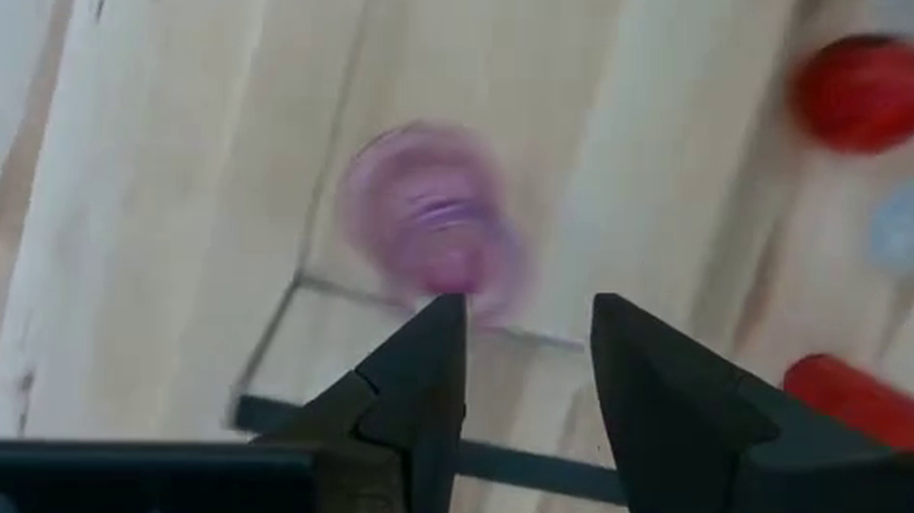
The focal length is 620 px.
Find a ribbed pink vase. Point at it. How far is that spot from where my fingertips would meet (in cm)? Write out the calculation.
Where the fingertips would meet: at (539, 322), depth ≈ 11.0 cm
Ribbed pink vase: at (424, 219), depth ≈ 29.5 cm
Ahead = object depth - fingertip depth = 29.5 - 11.0 = 18.5 cm
Right of the fingertips ≈ -3.7 cm
Down from the fingertips ≈ -1.6 cm
Straight-line distance = √(ahead² + right² + down²) = √(18.5² + (-3.7)² + (-1.6)²) = 18.9 cm
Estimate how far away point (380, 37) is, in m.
0.283
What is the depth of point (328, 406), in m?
0.065
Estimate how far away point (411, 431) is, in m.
0.061
